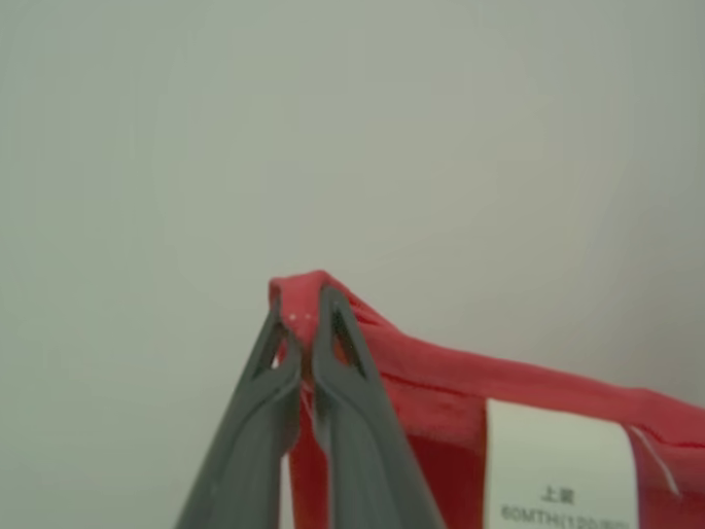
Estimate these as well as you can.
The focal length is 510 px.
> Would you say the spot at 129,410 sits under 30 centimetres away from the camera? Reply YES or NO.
YES.
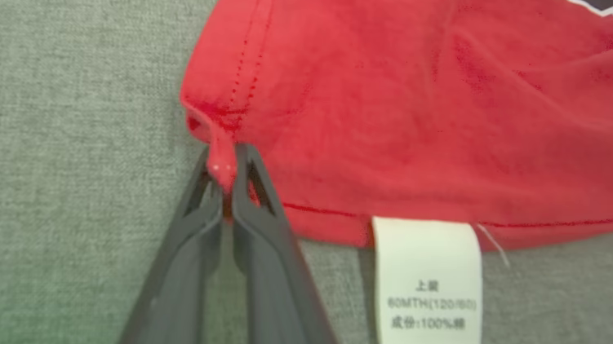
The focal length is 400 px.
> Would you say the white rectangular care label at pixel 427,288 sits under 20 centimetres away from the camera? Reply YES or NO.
YES.
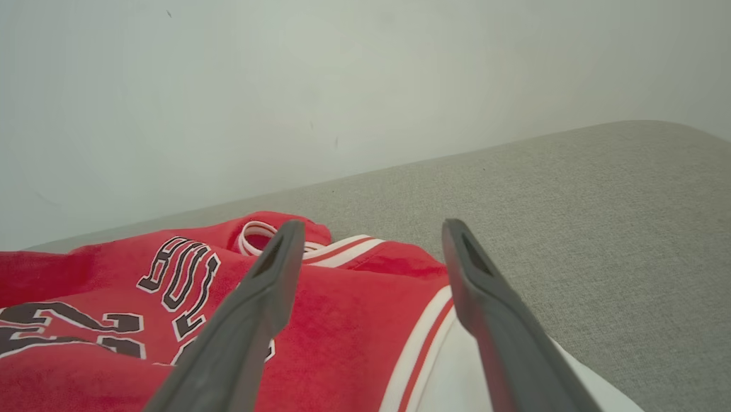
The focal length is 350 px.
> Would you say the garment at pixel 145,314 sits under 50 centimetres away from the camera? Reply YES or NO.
YES.
